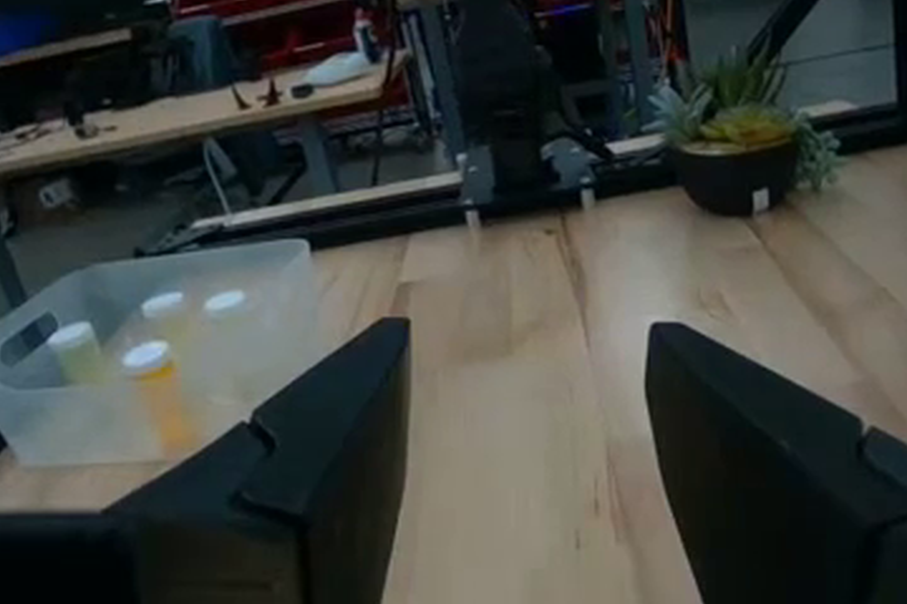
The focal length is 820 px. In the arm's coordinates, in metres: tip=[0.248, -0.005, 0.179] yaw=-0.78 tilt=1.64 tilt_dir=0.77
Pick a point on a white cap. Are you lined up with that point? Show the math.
White cap: pixel (147, 356)
Spot straight below the gripper: below the picture
Error right in the picture ≈ -0.218 m
Error up in the picture ≈ 0.326 m
Picture right, in the arm's axes = (cos(yaw), sin(yaw)) = (cos(-0.78), sin(-0.78)) = (0.711, -0.703)
Picture up, in the arm's axes = (-sin(yaw), cos(yaw)) = (0.703, 0.711)
Move = error right × picture right + error up × picture up = -0.218 × (0.711, -0.703) + 0.326 × (0.703, 0.711) = (0.074, 0.385) m
Target = tip + move = (0.248, -0.005) + (0.074, 0.385) = (0.322, 0.380) m
Length of the move = √(0.074² + 0.385²) = 0.392 m
Lined up (within 0.02 m)? 0.392 ≥ 0.02, so no
